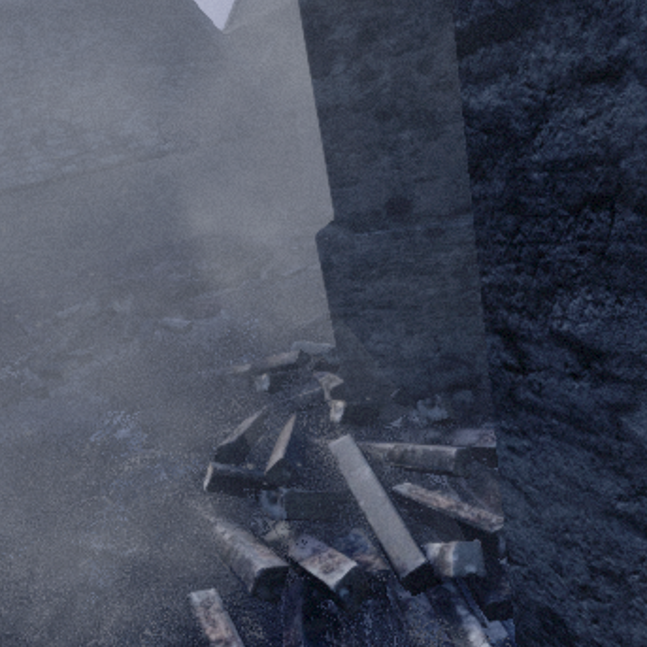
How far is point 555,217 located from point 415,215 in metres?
3.86

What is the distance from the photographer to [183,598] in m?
4.48

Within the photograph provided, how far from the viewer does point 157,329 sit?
1074cm

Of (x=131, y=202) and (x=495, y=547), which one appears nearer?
(x=495, y=547)

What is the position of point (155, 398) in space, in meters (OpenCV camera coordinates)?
(-2.29, 1.01, 7.90)

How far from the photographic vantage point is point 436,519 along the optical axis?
4.73m

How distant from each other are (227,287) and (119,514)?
716cm

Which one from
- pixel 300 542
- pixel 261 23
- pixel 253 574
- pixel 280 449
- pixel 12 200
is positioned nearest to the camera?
pixel 253 574

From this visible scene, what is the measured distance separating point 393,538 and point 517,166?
3.49 metres

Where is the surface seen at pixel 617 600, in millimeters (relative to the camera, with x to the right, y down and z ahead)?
(761, 733, 1781)

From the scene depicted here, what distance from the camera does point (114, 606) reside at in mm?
4292

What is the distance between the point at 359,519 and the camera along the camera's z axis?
4.81m

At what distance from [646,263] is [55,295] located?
13487mm

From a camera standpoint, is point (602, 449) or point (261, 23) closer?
point (602, 449)

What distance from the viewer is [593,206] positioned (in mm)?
1430

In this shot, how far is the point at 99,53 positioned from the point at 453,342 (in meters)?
18.6

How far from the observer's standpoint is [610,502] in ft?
5.53

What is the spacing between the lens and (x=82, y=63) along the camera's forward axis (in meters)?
18.7

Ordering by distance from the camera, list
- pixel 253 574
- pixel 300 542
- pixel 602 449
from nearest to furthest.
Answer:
pixel 602 449 < pixel 253 574 < pixel 300 542

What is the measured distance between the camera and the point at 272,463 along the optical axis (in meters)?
5.07

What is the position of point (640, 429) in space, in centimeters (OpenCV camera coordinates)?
(71, 24, 154)

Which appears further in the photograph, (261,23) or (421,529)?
(261,23)

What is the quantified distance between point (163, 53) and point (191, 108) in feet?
10.8
